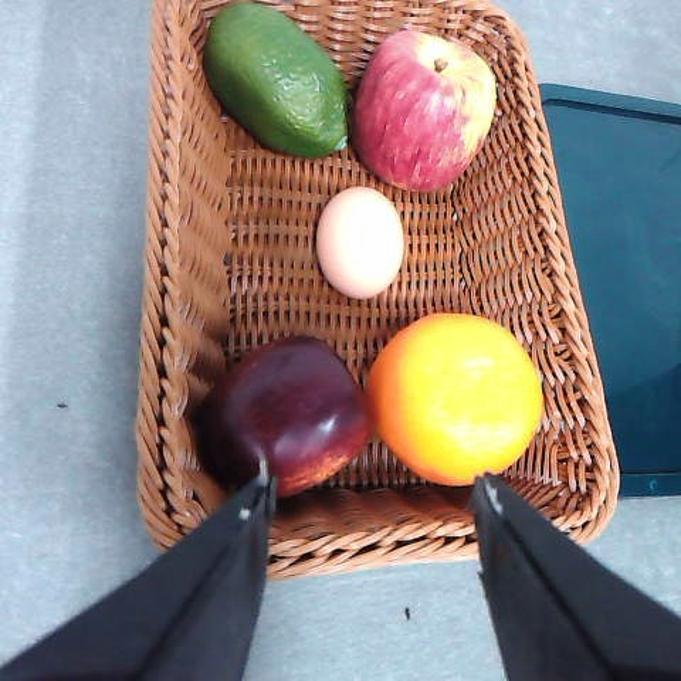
Determine the physical width of the red-yellow apple at (423, 108). Use cm.

Around 6.8 centimetres, I'd say.

narrower than 2 centimetres, the small pale brownish egg at (361, 241)? True or false?

False

What distance is there between the bright orange round fruit at (456, 399) and the dark purple-red fruit at (285, 412) in cm?

7.0 centimetres

To grasp the dark purple-red fruit at (285, 412), what opening width is needed in cm?

Somewhere near 6.7 centimetres.

Camera distance of the dark purple-red fruit at (285, 412) in cm?

Somewhere near 24.3 centimetres.

